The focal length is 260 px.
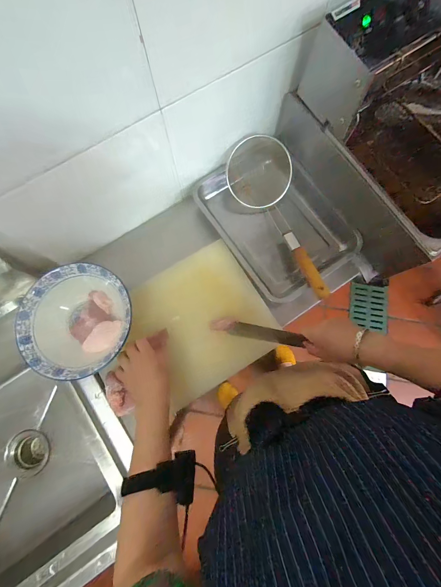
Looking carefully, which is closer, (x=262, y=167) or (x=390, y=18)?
(x=390, y=18)

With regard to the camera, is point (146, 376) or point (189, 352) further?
point (189, 352)

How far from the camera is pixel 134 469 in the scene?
371 millimetres

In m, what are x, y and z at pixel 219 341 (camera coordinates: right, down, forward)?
(-0.002, 0.105, 0.569)

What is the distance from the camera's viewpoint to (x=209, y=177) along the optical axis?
2.016 ft

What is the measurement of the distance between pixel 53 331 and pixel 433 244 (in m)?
0.746

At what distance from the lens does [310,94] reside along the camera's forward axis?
49.5 cm

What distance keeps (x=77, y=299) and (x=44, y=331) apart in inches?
3.37

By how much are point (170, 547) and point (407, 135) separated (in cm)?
75.3

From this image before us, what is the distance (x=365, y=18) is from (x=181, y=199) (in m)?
0.451

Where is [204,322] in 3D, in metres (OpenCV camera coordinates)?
(-0.035, 0.064, 0.568)

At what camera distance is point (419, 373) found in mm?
352

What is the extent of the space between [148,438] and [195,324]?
0.234m

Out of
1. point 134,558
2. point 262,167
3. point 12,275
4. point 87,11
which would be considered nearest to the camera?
point 134,558

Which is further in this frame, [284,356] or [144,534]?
[284,356]

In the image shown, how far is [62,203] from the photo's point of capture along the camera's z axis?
54.2 cm

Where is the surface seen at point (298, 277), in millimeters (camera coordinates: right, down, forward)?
(185, -39, 618)

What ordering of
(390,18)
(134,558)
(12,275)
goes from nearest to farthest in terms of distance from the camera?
(134,558) → (390,18) → (12,275)

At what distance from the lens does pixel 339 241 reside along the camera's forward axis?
2.022 feet

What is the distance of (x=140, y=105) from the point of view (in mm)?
478

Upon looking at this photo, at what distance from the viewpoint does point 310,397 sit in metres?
0.398

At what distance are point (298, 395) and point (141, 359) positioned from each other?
27.7 cm

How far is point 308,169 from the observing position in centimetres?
61.4
